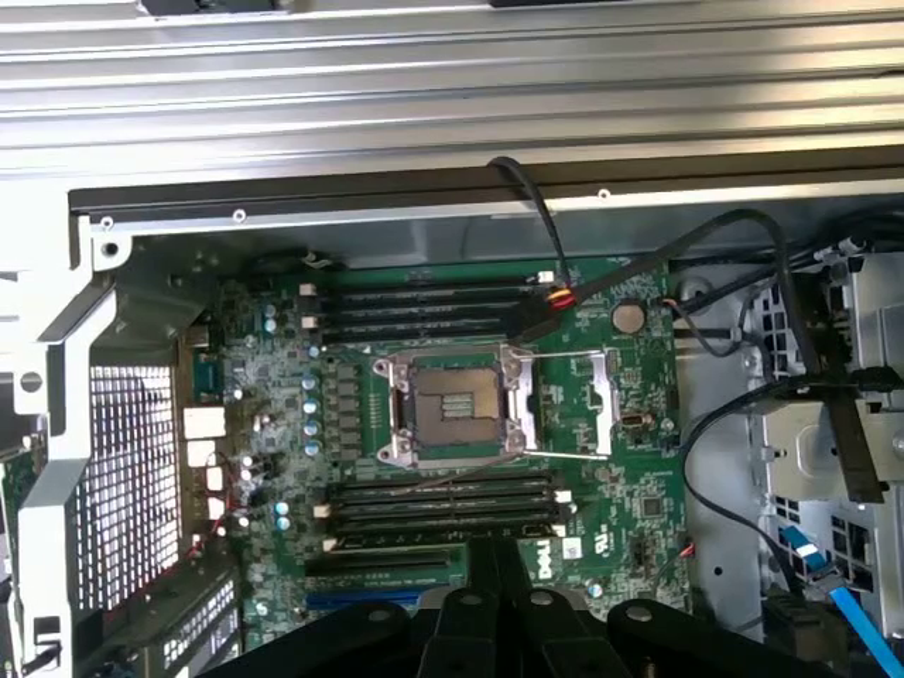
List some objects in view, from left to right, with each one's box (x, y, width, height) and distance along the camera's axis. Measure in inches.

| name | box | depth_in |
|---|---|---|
| green motherboard | [194, 260, 494, 388] | 13.9 |
| black memory slot | [305, 549, 146, 27] | 13.7 |
| black memory slot | [331, 496, 218, 27] | 13.8 |
| black memory slot | [333, 518, 222, 34] | 13.2 |
| metal CPU socket | [373, 346, 162, 123] | 13.9 |
| black power cable | [487, 157, 85, 131] | 8.1 |
| black power cable | [662, 285, 113, 96] | 14.6 |
| blue cable | [781, 527, 123, 151] | 10.1 |

